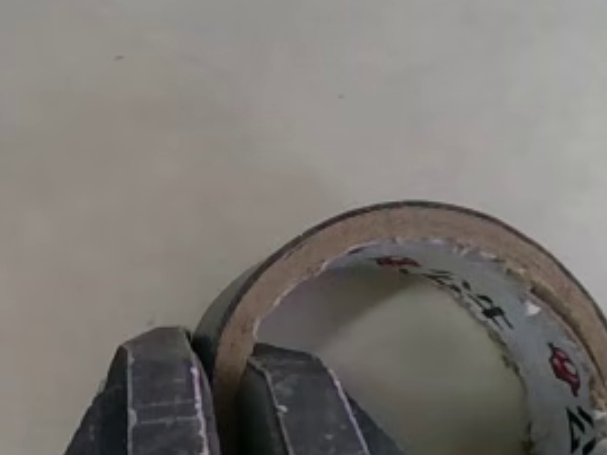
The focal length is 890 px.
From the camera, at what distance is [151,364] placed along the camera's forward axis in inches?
3.97

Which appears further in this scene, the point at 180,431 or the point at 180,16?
the point at 180,16

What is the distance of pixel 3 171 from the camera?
0.382 ft

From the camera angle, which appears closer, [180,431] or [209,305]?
[180,431]

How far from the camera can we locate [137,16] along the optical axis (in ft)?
0.39

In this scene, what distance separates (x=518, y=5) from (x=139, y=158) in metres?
0.05

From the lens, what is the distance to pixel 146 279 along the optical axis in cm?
11.5

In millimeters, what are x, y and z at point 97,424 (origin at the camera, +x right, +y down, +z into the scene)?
(-20, 20, 86)

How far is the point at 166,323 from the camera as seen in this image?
4.49 inches

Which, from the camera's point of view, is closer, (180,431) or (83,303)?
(180,431)

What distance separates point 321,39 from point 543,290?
4.3cm

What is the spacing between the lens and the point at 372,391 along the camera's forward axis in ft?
0.38

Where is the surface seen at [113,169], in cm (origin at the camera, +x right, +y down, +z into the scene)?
(-2.5, -0.8, 11.7)

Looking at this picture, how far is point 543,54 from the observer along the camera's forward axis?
12.7 centimetres

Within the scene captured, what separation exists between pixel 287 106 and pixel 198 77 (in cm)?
1.2

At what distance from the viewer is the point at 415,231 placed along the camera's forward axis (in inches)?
4.50

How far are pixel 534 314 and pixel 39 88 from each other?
0.07 meters

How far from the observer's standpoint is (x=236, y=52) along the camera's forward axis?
120mm

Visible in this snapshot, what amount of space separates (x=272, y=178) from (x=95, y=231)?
0.079ft

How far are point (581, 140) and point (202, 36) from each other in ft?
0.17

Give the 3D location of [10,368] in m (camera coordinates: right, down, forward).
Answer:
(-0.038, 0.018, 0.112)
